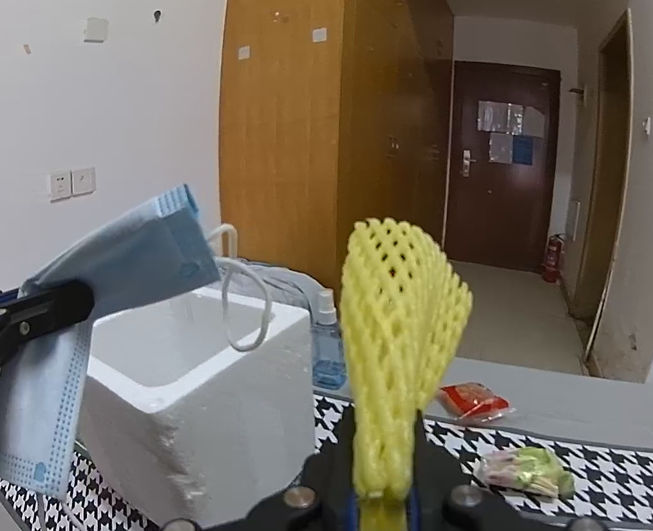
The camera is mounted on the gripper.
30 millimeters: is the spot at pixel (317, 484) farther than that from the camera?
Yes

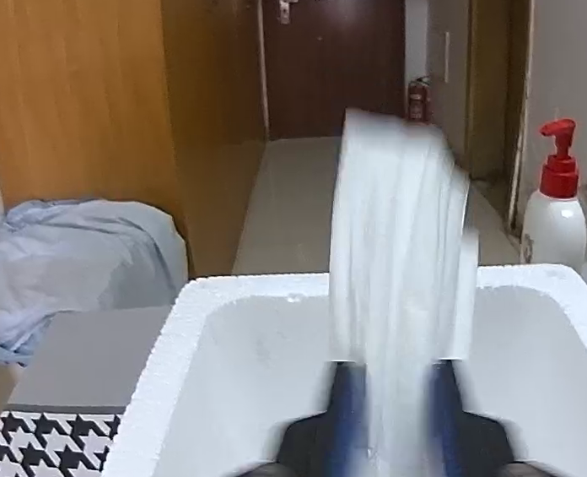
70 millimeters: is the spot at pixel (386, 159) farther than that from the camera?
Yes

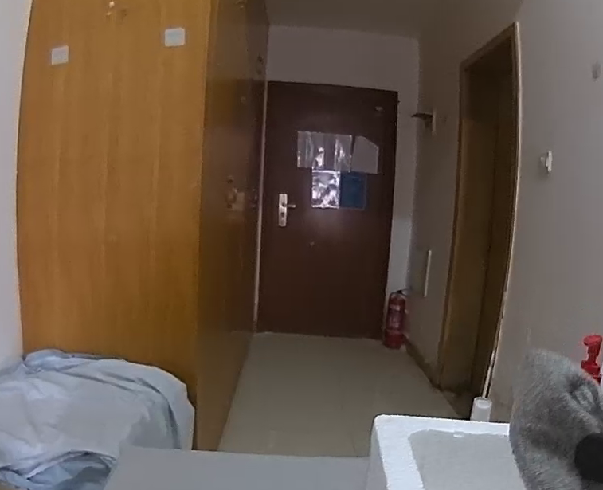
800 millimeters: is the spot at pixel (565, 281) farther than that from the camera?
Yes

